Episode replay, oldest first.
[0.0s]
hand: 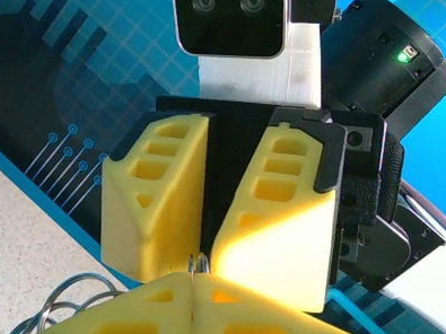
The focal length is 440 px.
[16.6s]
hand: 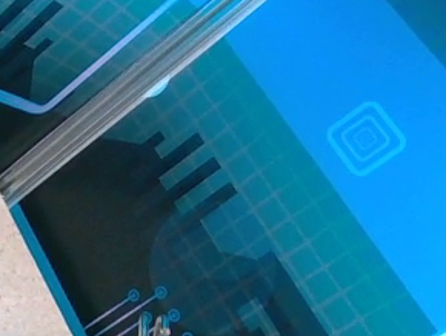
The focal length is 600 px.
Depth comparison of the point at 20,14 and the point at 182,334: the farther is the point at 182,334.
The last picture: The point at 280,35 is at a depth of 0.830m.
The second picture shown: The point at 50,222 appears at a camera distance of 0.915m.
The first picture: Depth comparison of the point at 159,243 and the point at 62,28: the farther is the point at 62,28.
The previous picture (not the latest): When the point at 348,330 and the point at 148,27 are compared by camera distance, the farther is the point at 348,330.
